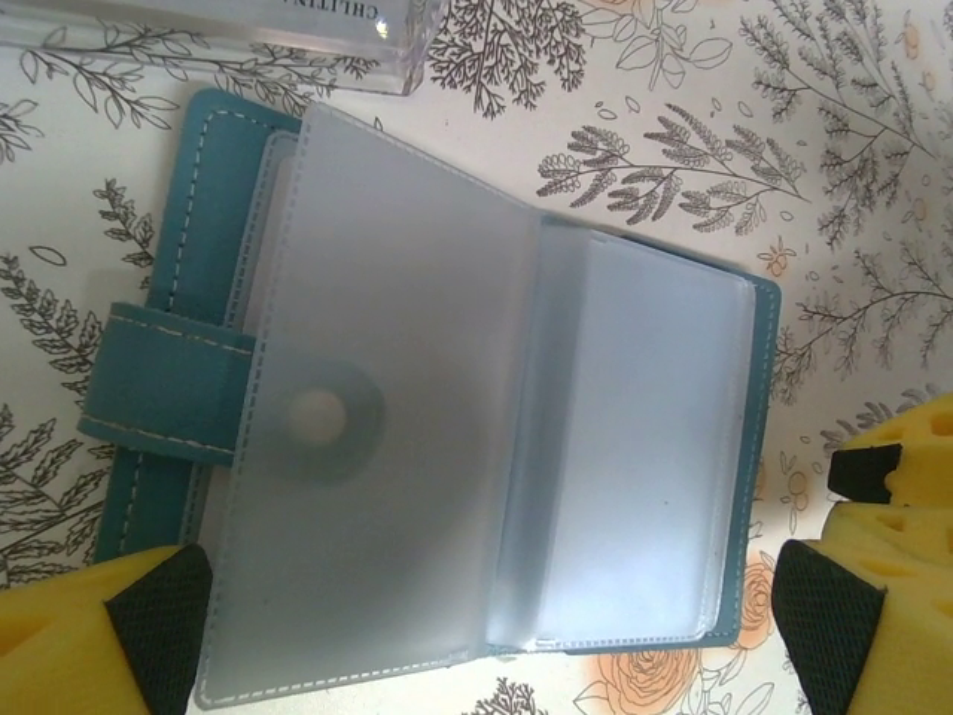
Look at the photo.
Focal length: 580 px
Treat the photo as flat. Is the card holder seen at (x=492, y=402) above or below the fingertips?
Above.
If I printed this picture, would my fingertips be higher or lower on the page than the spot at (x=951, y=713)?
Higher.
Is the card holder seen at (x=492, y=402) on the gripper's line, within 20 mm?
Yep.
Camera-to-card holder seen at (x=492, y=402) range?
124 mm.
